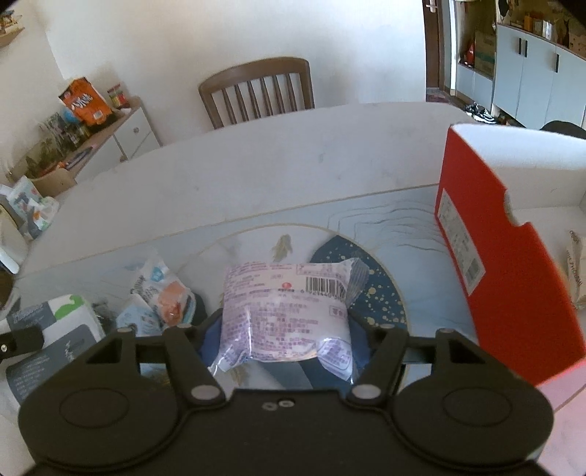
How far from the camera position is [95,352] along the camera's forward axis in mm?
67

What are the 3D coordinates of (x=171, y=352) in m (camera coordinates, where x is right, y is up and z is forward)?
(-0.036, -0.031, 0.075)

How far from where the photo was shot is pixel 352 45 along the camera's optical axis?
861 mm

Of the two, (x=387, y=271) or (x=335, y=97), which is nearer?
(x=387, y=271)

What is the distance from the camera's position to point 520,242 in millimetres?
121

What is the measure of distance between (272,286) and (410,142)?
36.2cm

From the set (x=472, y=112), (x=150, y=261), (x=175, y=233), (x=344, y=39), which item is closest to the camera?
(x=150, y=261)

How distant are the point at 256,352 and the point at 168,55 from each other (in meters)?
1.20

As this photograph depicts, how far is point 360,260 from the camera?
0.812 ft

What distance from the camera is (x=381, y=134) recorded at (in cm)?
39.7

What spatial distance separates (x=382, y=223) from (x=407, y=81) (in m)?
1.11

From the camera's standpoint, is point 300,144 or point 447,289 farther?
point 300,144

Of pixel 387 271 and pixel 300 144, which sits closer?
pixel 387 271

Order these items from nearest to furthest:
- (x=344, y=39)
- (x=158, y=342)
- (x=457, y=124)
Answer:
(x=158, y=342) → (x=457, y=124) → (x=344, y=39)

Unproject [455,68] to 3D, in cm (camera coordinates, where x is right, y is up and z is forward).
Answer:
(172.4, 188.0, 192.8)

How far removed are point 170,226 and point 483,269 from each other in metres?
0.36

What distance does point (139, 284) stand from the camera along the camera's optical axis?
26.3cm

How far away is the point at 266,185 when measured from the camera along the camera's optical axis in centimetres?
35.8

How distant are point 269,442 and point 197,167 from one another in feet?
1.50

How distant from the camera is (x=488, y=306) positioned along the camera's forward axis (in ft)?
0.54

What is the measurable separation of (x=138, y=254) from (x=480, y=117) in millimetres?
2653

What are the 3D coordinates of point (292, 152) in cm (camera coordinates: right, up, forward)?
(0.8, 15.3, 40.3)

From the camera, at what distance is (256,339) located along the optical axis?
0.12 metres
